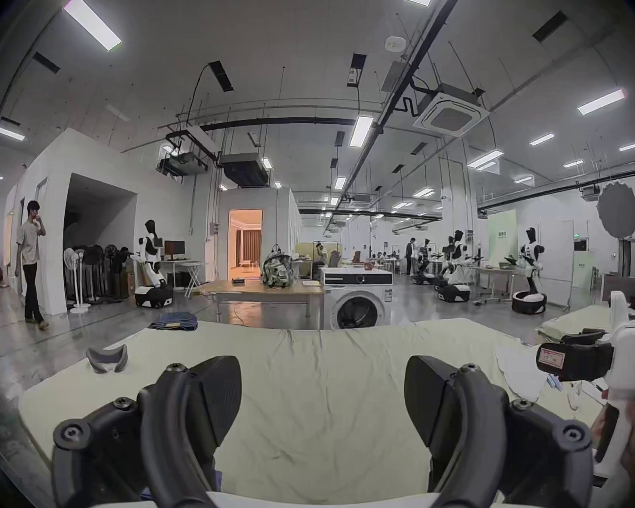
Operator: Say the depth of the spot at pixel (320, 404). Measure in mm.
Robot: 513
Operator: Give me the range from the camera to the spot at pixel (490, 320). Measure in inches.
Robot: 99.5
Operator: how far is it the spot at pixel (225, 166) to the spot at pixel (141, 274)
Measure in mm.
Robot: 3457
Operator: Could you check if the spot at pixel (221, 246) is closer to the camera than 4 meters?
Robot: no
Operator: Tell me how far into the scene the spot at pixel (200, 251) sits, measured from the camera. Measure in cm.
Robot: 566.0
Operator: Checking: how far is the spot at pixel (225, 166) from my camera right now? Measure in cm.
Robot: 513.7
